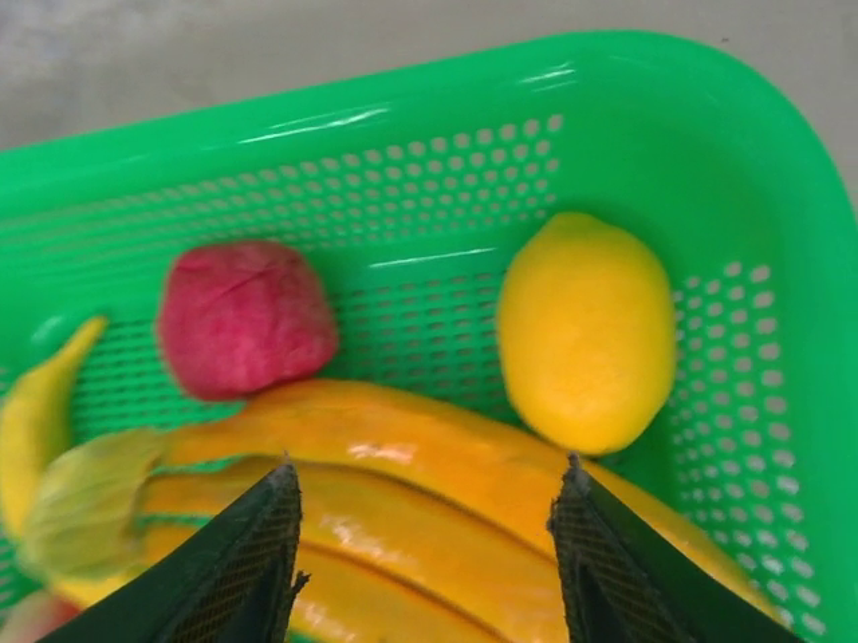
Prompt: The camera defines the axes x right, y down, z forward. What's the position of the yellow lemon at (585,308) relative to it in cm?
Response: (5.3, -0.3, 17.5)

